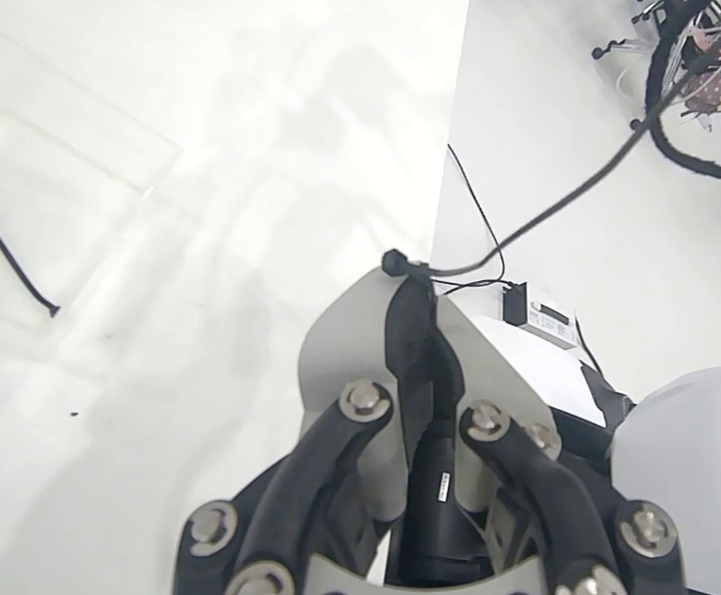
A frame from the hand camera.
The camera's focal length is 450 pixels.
Q: When you look at this picture and think about how far things are from the camera, which would you say is nearer, point [190, 550] or point [372, 206]?
A: point [372, 206] B: point [190, 550]
A: B
Q: Point [504, 454] vs point [200, 8]: is the first one nearer the camera?
A: Yes B: No
A: A
Q: Which has more distance from the camera: point [54, 260] or point [345, 576]?
A: point [345, 576] B: point [54, 260]
A: B
